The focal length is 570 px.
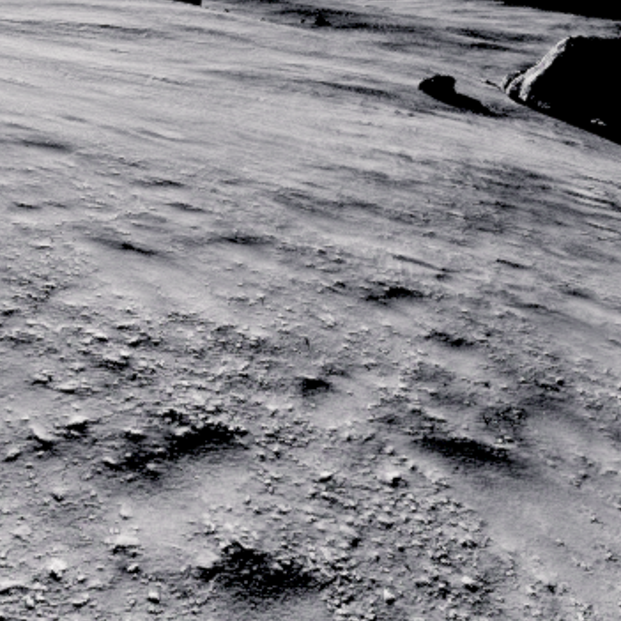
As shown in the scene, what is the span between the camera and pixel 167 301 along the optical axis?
18.6ft

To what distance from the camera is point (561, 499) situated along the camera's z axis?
5191 mm

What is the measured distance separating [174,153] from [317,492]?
28.1 ft

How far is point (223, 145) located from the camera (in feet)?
42.5

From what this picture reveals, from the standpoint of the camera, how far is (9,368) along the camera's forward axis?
4.10 metres

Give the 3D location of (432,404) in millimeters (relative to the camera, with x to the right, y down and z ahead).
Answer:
(1163, 863, 5780)

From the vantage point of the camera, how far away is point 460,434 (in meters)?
5.50

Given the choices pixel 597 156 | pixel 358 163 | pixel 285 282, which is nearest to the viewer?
pixel 285 282

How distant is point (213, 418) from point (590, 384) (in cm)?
487

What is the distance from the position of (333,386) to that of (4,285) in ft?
10.3

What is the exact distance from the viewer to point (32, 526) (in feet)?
10.6

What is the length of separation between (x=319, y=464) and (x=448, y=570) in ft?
3.50

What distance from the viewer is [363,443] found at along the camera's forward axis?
4.87m

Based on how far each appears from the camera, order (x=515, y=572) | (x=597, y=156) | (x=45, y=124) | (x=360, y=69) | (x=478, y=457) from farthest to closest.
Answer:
(x=360, y=69), (x=597, y=156), (x=45, y=124), (x=478, y=457), (x=515, y=572)

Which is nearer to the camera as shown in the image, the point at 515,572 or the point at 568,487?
the point at 515,572

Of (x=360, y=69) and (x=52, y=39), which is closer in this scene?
(x=52, y=39)

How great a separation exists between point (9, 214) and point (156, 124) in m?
7.81

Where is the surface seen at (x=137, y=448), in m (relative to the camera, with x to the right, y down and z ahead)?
(-1.18, 0.90, 3.93)

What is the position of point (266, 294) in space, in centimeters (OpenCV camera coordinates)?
(-52, -21, 658)

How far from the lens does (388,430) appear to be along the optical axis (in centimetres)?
514

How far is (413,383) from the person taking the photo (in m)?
6.01

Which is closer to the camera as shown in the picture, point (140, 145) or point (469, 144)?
point (140, 145)

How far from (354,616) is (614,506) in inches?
118
